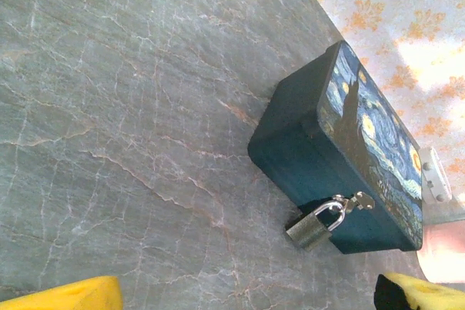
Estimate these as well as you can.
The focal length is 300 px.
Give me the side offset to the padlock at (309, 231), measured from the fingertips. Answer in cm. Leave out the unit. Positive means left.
-5.3
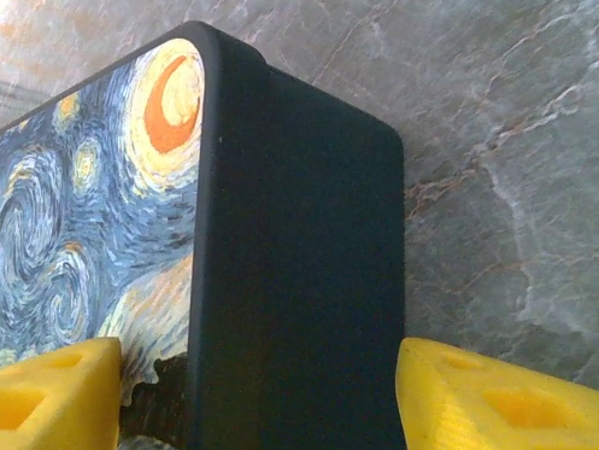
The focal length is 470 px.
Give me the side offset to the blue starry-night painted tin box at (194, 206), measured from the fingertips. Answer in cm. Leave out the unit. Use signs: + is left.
+1.3
